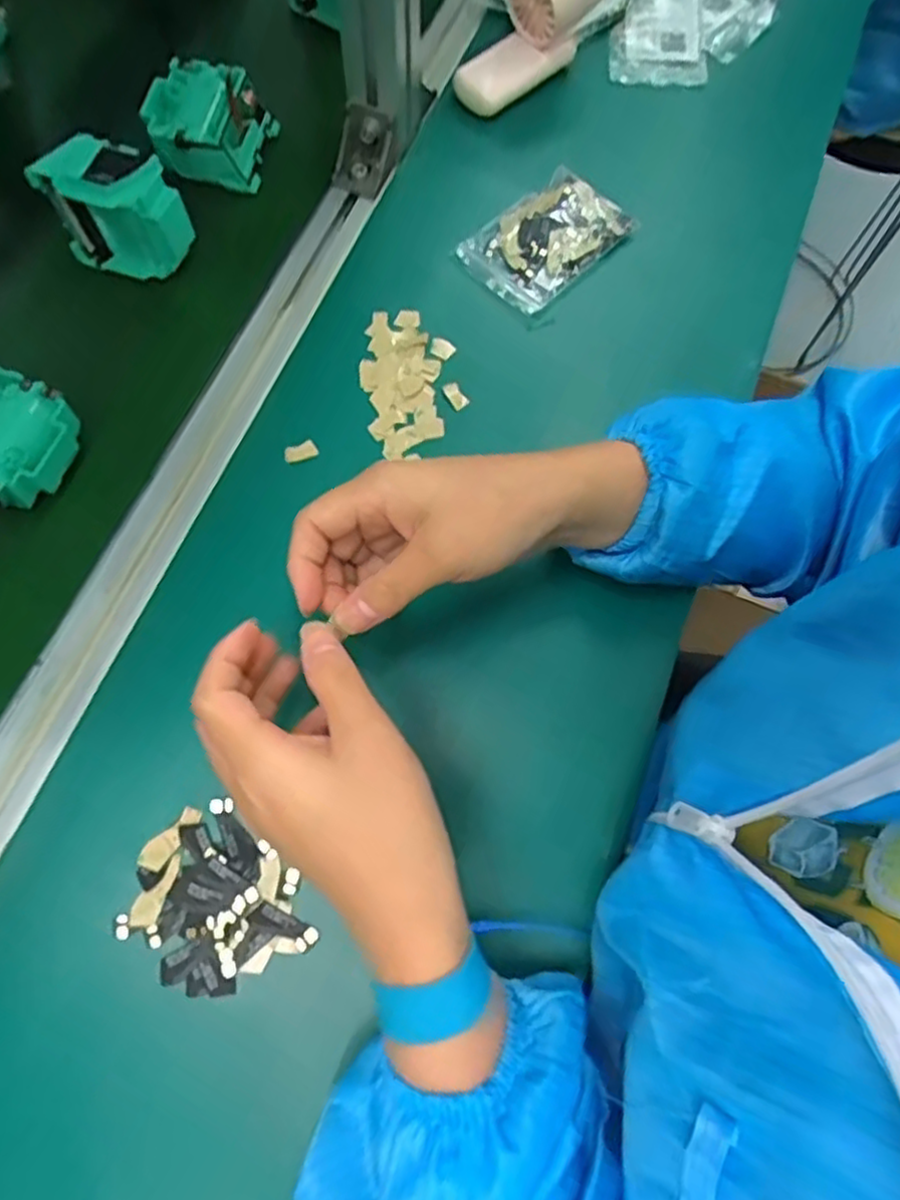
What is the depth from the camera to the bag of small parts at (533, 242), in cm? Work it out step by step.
Opposite edges: (489, 290), (600, 194)
Actual size across the view: about 10.3 cm
Size in pixels = sqrt((600 - 489)^2 + (290 - 194)^2) = 147 px
Focal length: about 700 px
Distance from the camera = focal length * actual size / size in pixels = 700 * 10.3 / 147 = 49.0 cm
